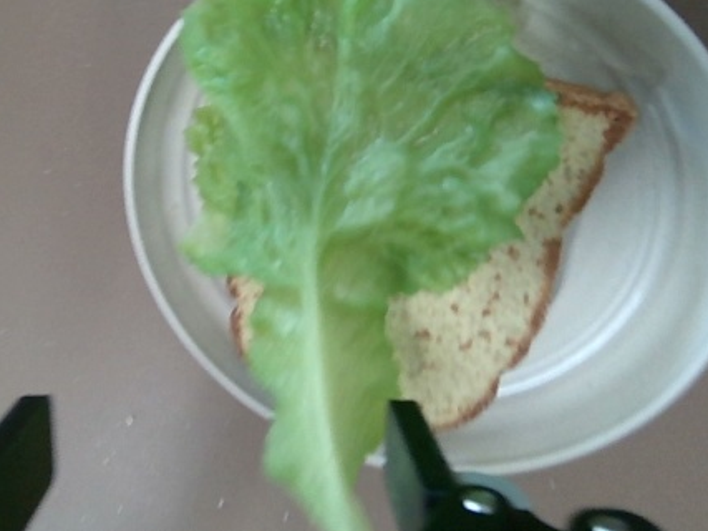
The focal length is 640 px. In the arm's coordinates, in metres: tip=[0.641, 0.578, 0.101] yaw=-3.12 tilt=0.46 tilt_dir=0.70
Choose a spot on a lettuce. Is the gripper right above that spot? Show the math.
Lettuce: pixel (362, 168)
Going straight down, the gripper lands at: (284, 322)
Offset right in the picture ≈ 0.020 m
Offset up in the picture ≈ 0.051 m
Picture right, in the arm's axes = (cos(yaw), sin(yaw)) = (cos(-3.12), sin(-3.12)) = (-1.000, -0.022)
Picture up, in the arm's axes = (-sin(yaw), cos(yaw)) = (0.022, -1.000)
Move = offset right * picture right + offset up * picture up = 0.020 * (-1.000, -0.022) + 0.051 * (0.022, -1.000) = (-0.019, -0.051) m
Target = tip + move = (0.641, 0.578) + (-0.019, -0.051) = (0.622, 0.527) m
Distance to move = sqrt((-0.019)^2 + (-0.051)^2) = 0.054 m
Lined up (within 0.02 m)? 0.054 >= 0.02, so no
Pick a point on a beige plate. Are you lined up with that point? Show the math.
Beige plate: pixel (660, 284)
Going straight down, the gripper lands at: (284, 322)
Offset right in the picture ≈ 0.110 m
Offset up in the picture ≈ 0.010 m
Picture right, in the arm's axes = (cos(yaw), sin(yaw)) = (cos(-3.12), sin(-3.12)) = (-1.000, -0.022)
Picture up, in the arm's axes = (-sin(yaw), cos(yaw)) = (0.022, -1.000)
Move = offset right * picture right + offset up * picture up = 0.110 * (-1.000, -0.022) + 0.010 * (0.022, -1.000) = (-0.110, -0.012) m
Target = tip + move = (0.641, 0.578) + (-0.110, -0.012) = (0.531, 0.566) m
Distance to move = sqrt((-0.110)^2 + (-0.012)^2) = 0.111 m
Lined up (within 0.02 m)? 0.111 >= 0.02, so no
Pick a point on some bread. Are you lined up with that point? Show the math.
Bread: pixel (480, 317)
Going straight down, the gripper lands at: (284, 322)
Offset right in the picture ≈ 0.058 m
Offset up in the picture ≈ -0.007 m
Picture right, in the arm's axes = (cos(yaw), sin(yaw)) = (cos(-3.12), sin(-3.12)) = (-1.000, -0.022)
Picture up, in the arm's axes = (-sin(yaw), cos(yaw)) = (0.022, -1.000)
Move = offset right * picture right + offset up * picture up = 0.058 * (-1.000, -0.022) + (-0.007) * (0.022, -1.000) = (-0.058, 0.006) m
Target = tip + move = (0.641, 0.578) + (-0.058, 0.006) = (0.583, 0.584) m
Distance to move = sqrt((-0.058)^2 + 0.006^2) = 0.058 m
Lined up (within 0.02 m)? 0.058 >= 0.02, so no
